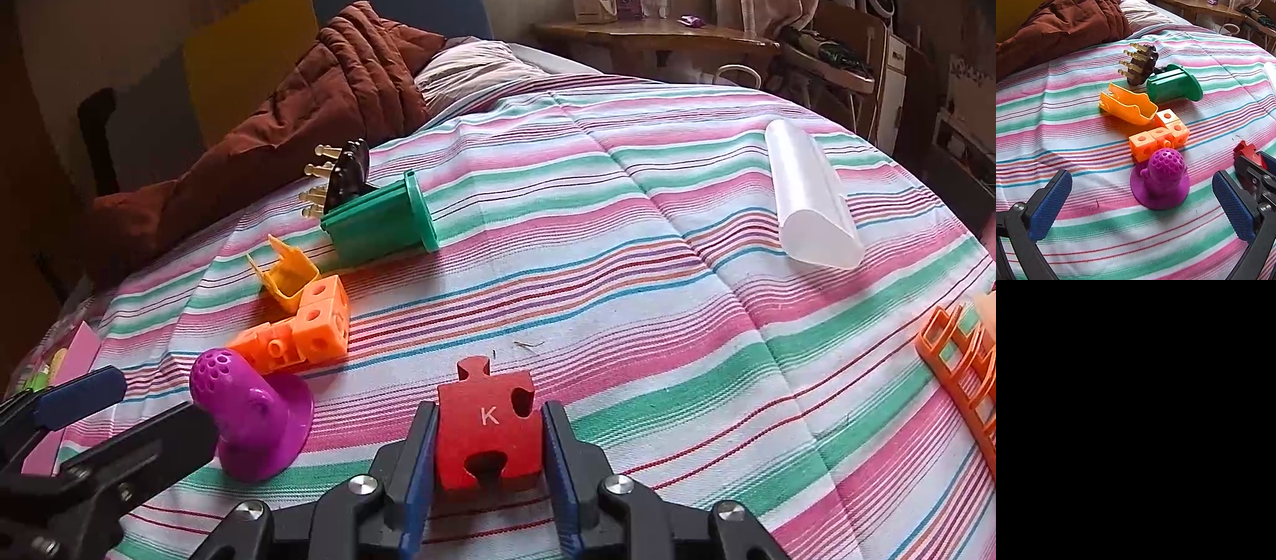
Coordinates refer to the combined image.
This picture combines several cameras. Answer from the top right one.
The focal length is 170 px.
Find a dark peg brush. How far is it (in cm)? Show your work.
Pixel: (1140, 65)
Edge pixels: (1120, 73), (1156, 51)
Span in pixels = √((1156 - 1120)² + (73 - 51)²) = 42 px
Real span ≈ 5.6 cm
Depth = focal length · real span / span in pixels = 170 · 5.6 / 42 = 22.7 cm
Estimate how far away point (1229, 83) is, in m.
0.268
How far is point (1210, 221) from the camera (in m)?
0.125
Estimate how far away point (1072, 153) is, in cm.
16.4
